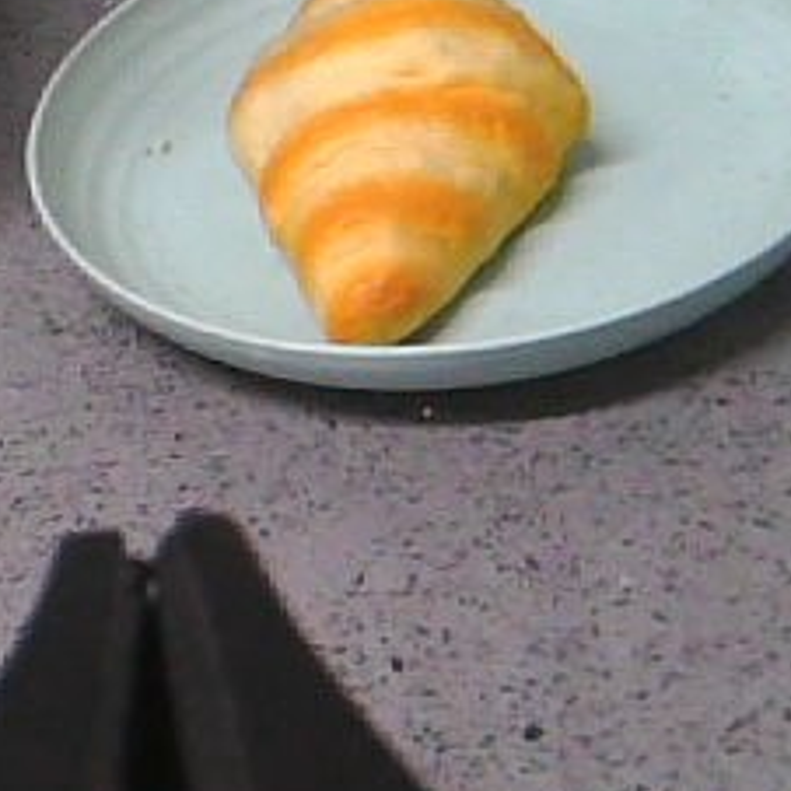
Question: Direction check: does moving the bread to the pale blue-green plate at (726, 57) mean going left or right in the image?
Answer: right

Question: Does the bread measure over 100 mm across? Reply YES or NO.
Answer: NO

